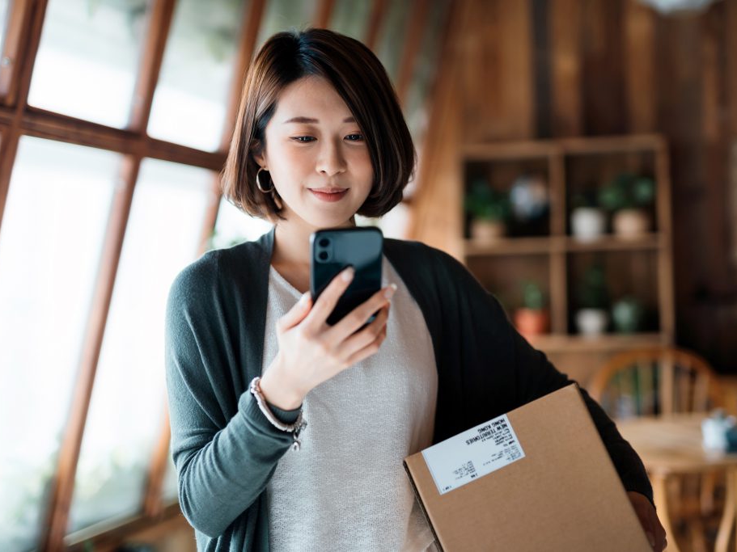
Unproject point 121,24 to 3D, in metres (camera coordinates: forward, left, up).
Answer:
(2.29, 0.74, 0.76)

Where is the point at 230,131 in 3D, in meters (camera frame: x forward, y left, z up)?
(2.83, 0.52, 0.54)

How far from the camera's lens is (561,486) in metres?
0.99

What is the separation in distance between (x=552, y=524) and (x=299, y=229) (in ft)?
1.73

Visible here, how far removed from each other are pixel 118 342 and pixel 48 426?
15.0 inches

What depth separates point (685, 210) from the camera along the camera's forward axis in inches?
179

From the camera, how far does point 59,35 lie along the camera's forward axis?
2.08 m

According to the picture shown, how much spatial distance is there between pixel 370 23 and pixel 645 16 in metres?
1.82

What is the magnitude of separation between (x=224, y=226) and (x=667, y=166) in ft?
9.04

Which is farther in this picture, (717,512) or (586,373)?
(586,373)

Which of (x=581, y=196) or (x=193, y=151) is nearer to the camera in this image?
(x=193, y=151)

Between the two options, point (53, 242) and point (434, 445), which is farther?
point (53, 242)

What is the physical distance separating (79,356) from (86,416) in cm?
21

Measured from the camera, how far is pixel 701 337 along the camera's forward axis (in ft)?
14.8

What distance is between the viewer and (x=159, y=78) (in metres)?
2.49

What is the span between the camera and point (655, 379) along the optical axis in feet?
14.2

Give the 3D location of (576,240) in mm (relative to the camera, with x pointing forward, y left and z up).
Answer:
(4438, -1224, 210)

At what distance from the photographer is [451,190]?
498 centimetres

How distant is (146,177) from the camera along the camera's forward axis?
8.59 ft

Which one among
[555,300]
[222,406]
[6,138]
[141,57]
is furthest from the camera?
[555,300]

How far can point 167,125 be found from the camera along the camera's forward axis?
263 cm

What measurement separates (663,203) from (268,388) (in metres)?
3.94

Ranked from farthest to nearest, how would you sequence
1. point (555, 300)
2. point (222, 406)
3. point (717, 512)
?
point (555, 300), point (717, 512), point (222, 406)
